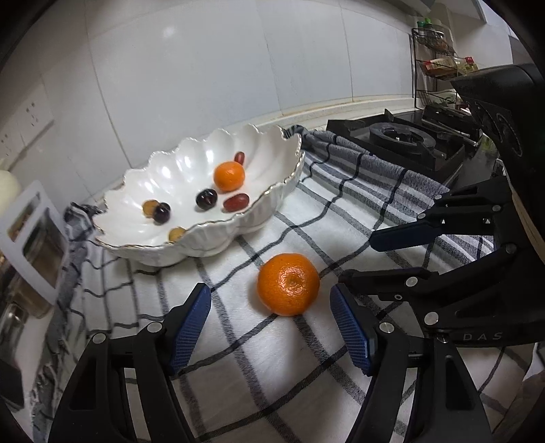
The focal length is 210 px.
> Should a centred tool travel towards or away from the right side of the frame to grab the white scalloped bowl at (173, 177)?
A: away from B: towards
A
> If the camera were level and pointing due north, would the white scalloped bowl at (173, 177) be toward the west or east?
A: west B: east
A
